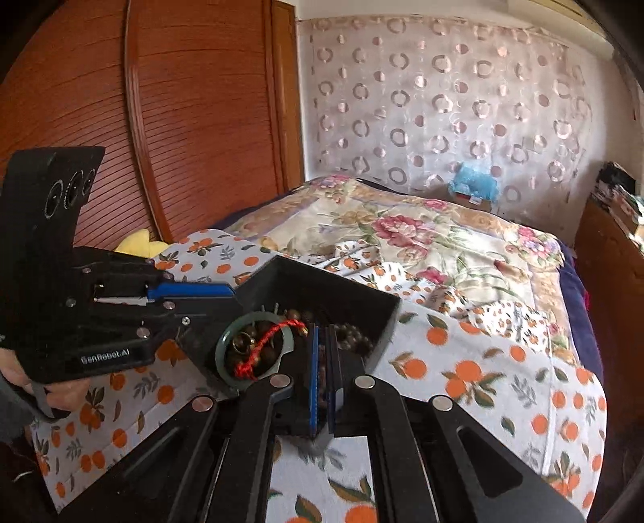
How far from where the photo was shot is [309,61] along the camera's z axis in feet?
5.117

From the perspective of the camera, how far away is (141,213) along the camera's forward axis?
28.25 inches

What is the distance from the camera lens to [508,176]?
1.318 meters

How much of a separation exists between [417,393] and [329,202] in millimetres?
1077

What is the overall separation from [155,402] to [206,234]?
12.20 inches

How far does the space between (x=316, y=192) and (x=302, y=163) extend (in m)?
1.152

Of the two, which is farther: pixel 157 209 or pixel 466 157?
pixel 466 157

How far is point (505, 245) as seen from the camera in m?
0.849

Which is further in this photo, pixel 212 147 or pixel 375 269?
pixel 212 147

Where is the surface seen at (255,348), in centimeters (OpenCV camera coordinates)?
(-4.9, 5.8, 17.7)

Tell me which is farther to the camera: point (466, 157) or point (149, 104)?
point (466, 157)

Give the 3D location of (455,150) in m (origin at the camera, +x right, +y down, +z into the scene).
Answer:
(0.992, -0.896, 1.478)

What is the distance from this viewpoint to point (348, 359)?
96 millimetres

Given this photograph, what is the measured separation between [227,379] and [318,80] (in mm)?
2258

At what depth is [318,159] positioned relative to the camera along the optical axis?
6.966ft

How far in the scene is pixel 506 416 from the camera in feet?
0.454

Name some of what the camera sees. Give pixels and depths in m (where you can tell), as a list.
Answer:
- green jade bangle [219, 354]
- red cord [273, 329]
- wooden wardrobe [180, 100]: 0.643 m
- open black box [343, 290]: 0.209 m

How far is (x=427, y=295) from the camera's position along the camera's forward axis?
64.2 centimetres
